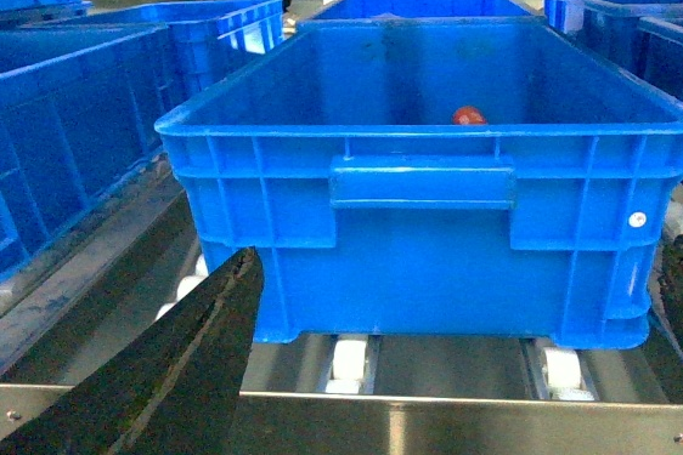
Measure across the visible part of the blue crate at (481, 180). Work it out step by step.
Actual size ≈ 29.1 cm
Edges: (177, 175), (676, 184)
Size in pixels = sqrt((676 - 177)^2 + (184 - 175)^2) = 499 px
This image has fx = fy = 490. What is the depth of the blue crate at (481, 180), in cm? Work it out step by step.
Depth = focal length * actual size / size in pixels = 490 * 29.1 / 499 = 28.6 cm
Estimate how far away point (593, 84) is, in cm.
42.6
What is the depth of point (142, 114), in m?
0.652
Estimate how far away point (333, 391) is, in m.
0.329
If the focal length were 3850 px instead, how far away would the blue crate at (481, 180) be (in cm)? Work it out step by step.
Depth = focal length * actual size / size in pixels = 3850 * 29.1 / 499 = 224.5 cm
